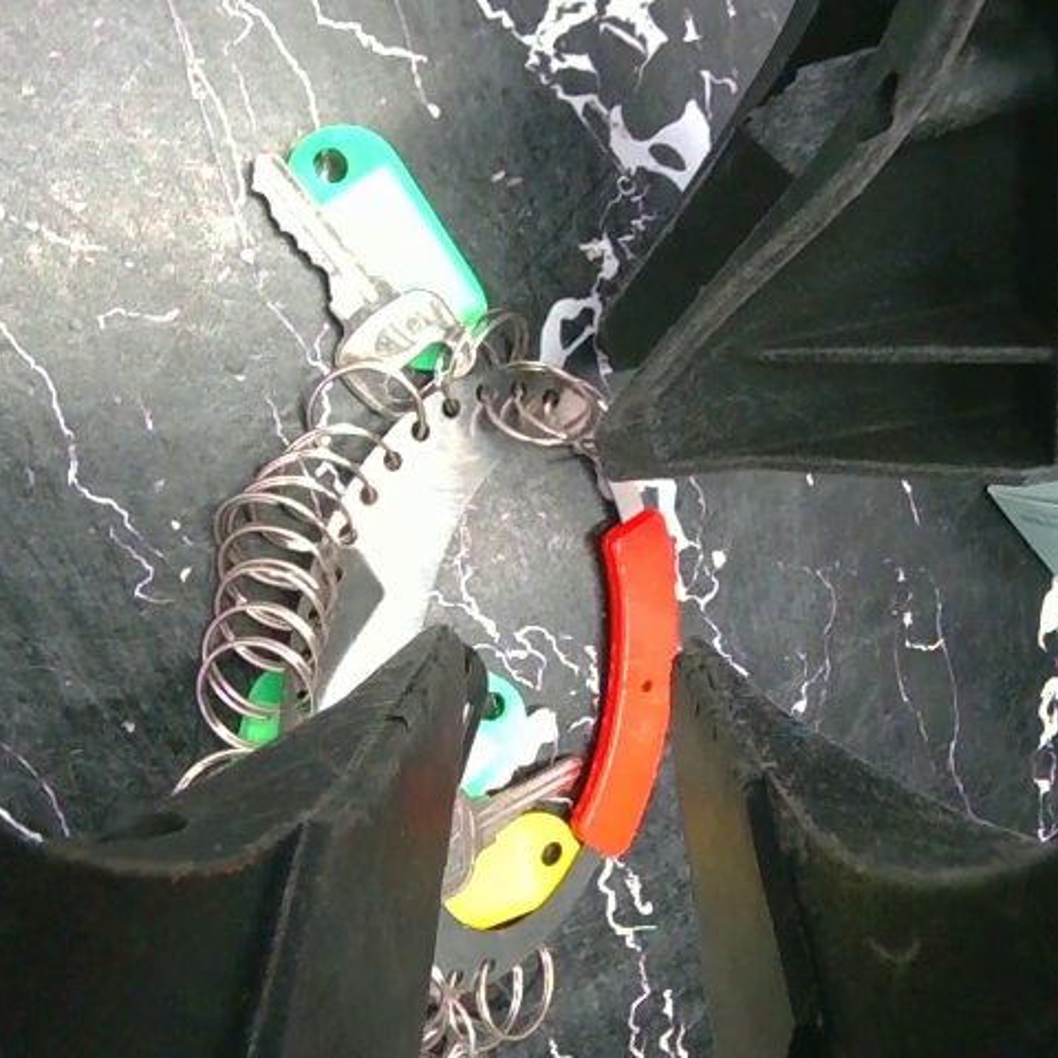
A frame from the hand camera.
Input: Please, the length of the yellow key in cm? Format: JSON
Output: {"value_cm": 3.1}
